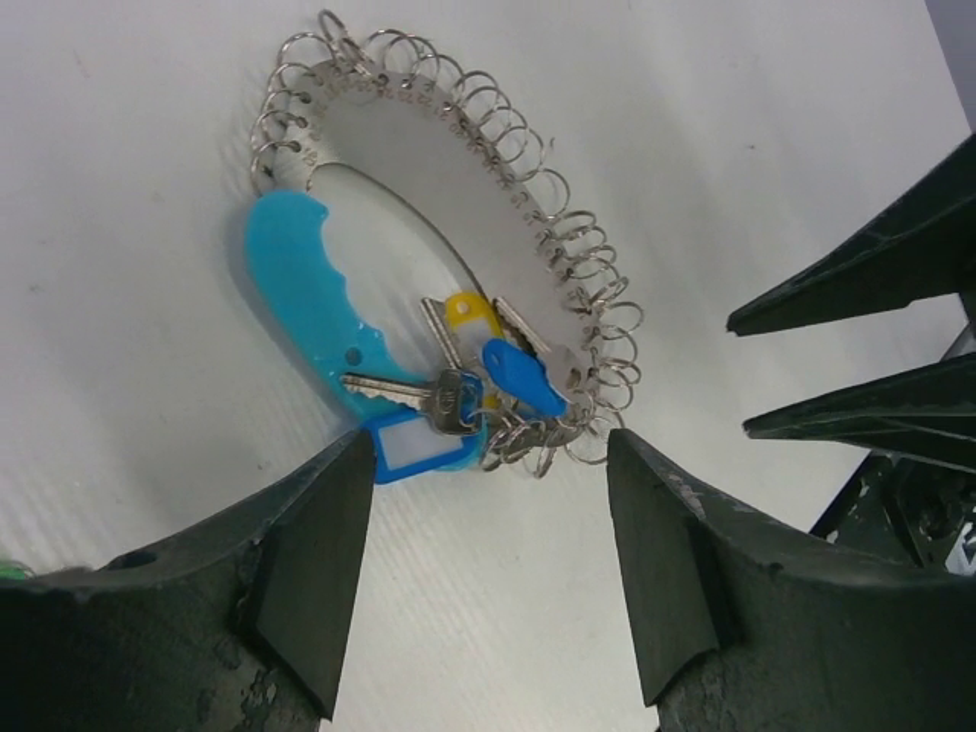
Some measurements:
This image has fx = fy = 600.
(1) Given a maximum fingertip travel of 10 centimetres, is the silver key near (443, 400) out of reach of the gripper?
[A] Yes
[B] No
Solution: B
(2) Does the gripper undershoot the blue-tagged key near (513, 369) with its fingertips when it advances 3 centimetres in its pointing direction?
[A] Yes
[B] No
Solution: A
